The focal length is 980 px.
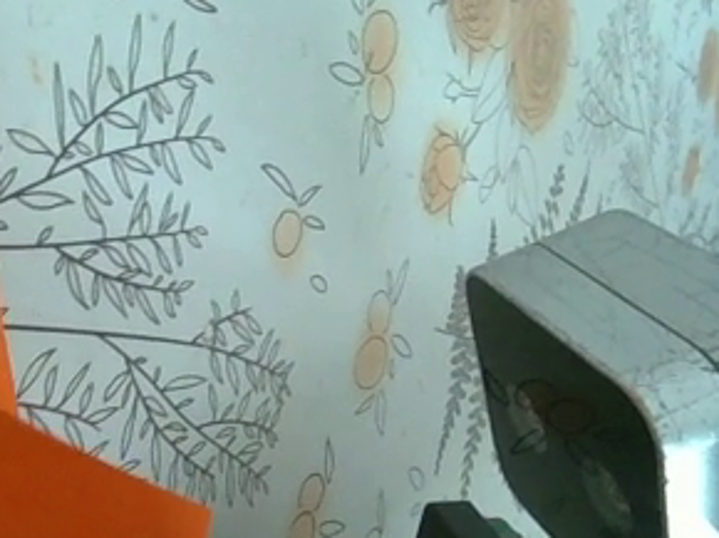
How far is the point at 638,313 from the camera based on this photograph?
11.7 centimetres

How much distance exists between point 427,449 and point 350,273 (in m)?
0.062

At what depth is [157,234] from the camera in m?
0.136

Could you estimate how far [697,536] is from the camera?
4.44 inches

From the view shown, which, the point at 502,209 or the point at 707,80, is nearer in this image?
the point at 502,209

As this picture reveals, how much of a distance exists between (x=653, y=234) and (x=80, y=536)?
0.081m

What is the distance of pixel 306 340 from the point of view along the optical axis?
0.175m

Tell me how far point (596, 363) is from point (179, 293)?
6.0 centimetres

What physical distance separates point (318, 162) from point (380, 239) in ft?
0.095

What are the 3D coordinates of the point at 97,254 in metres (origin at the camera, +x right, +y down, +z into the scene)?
(-0.034, -0.002, 0.126)

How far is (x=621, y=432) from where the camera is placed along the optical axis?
0.112 meters

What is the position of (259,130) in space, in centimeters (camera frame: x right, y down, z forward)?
(-1.6, -2.2, 15.5)

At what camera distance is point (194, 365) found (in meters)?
0.148

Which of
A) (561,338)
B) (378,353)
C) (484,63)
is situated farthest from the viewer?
(484,63)

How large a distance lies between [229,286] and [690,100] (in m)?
0.282

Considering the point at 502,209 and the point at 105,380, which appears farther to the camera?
the point at 502,209

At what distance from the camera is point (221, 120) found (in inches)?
5.74

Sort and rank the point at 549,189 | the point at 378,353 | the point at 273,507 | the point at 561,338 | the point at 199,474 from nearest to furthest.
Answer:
the point at 561,338, the point at 199,474, the point at 273,507, the point at 378,353, the point at 549,189

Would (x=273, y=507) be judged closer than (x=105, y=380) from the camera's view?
No

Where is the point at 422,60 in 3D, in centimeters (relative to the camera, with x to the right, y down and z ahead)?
(1.2, -4.0, 19.9)

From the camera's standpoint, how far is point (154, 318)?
0.138 meters

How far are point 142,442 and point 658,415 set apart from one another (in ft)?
0.231

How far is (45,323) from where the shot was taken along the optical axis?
0.391 ft
